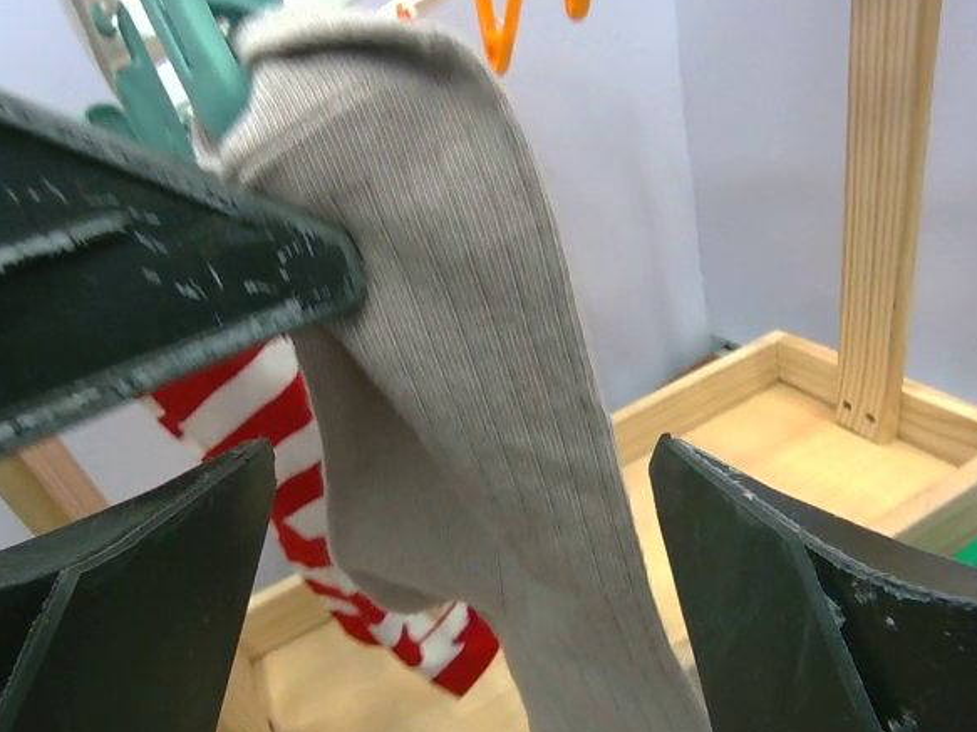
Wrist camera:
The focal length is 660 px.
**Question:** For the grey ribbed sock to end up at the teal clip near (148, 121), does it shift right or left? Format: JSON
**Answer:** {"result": "left"}

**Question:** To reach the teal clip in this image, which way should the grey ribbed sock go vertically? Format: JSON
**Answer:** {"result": "up"}

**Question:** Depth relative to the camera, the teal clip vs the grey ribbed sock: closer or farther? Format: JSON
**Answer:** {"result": "farther"}

